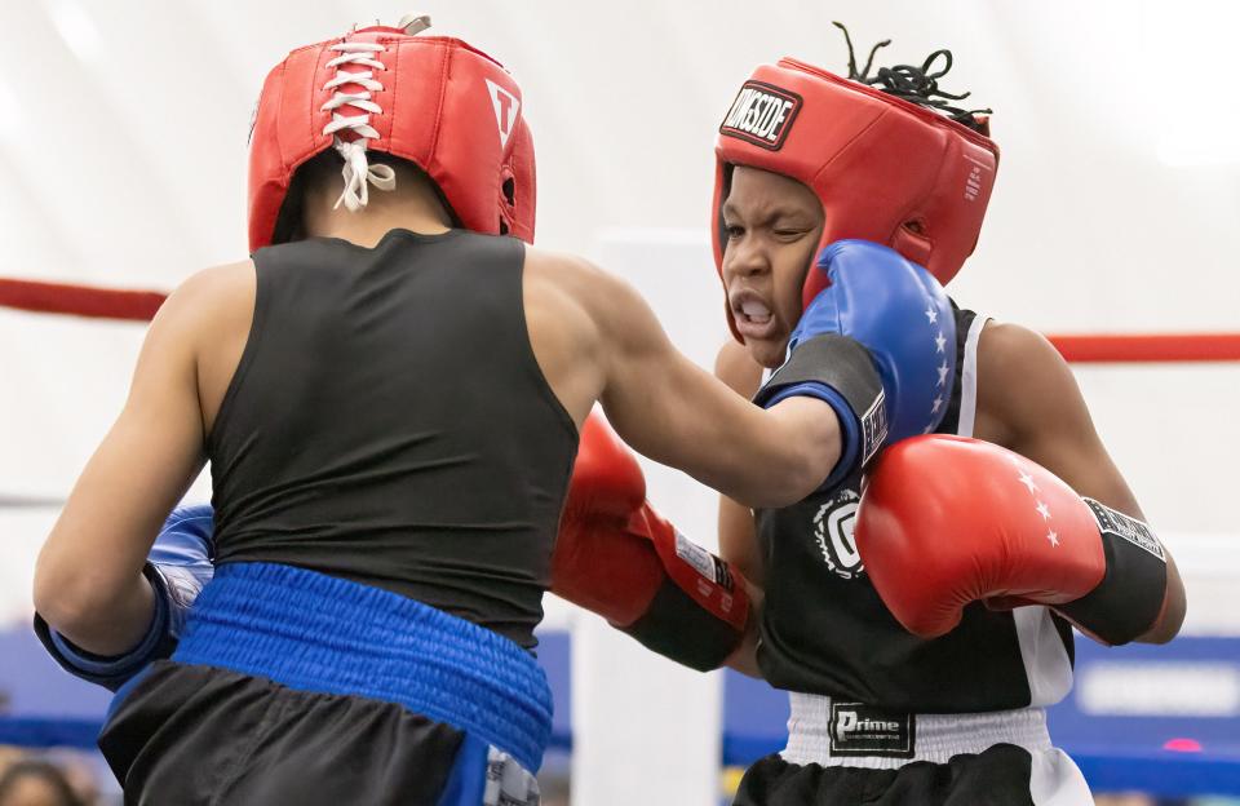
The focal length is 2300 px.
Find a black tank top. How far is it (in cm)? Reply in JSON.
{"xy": [397, 428], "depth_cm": 183.0}
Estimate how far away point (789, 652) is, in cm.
221.7
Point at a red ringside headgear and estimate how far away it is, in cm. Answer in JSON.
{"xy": [860, 164], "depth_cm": 221.6}
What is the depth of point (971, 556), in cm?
196.7
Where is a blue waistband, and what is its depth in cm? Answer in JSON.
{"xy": [371, 651], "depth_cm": 179.8}
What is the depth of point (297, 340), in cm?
183.5
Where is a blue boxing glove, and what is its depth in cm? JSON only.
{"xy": [871, 351], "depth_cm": 204.5}
